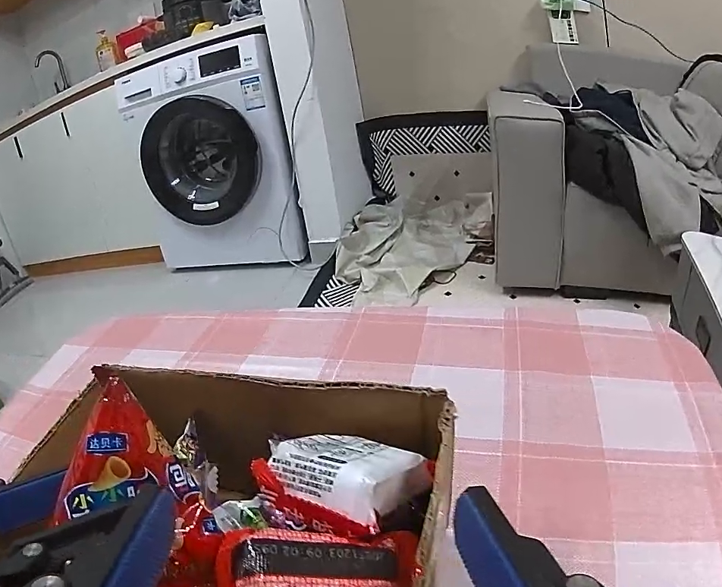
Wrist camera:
what depth is pixel (5, 314) at
(A) 1 foot
(B) 3 feet
(C) 7 feet
(D) 2 feet
Answer: C
I need to know if pixel (14, 127) is closer than 3 feet to the camera.
(A) No
(B) Yes
Answer: A
Let me check the distance from pixel (456, 38) to pixel (14, 127).
(A) 2 feet
(B) 8 feet
(C) 3 feet
(D) 5 feet
Answer: B
So is pixel (456, 38) further from the camera than 13 feet, would you say?
(A) No
(B) Yes
Answer: A
Kindly provide the distance between pixel (5, 314) and pixel (641, 259).
(A) 7 feet
(B) 10 feet
Answer: B
